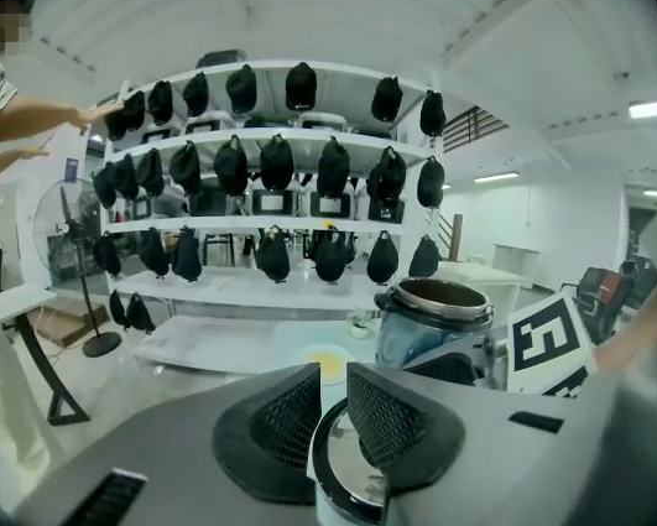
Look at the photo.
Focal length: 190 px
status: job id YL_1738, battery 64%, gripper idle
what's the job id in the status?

YL_1738

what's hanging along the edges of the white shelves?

black bags or pouches

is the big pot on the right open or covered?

open, no lid on it

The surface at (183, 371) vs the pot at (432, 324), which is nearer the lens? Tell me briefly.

The pot at (432, 324) is in front.

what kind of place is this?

A bright white indoor workspace or warehouse-style room with shelving.

